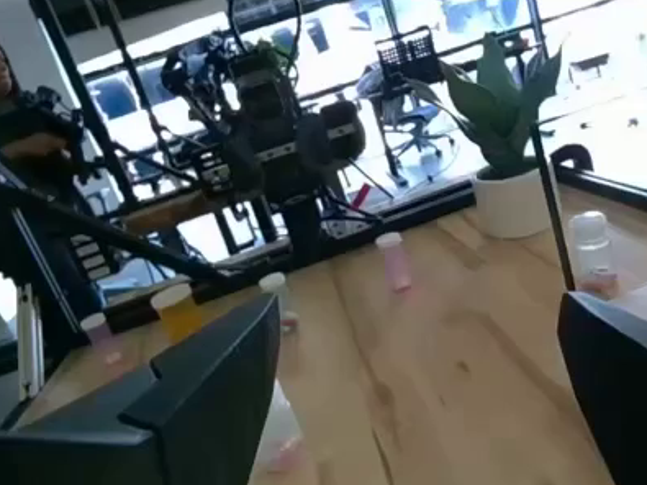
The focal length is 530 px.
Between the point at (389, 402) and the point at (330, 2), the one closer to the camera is the point at (389, 402).
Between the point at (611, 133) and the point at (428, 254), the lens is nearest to the point at (428, 254).
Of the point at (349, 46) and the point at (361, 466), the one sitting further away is the point at (349, 46).
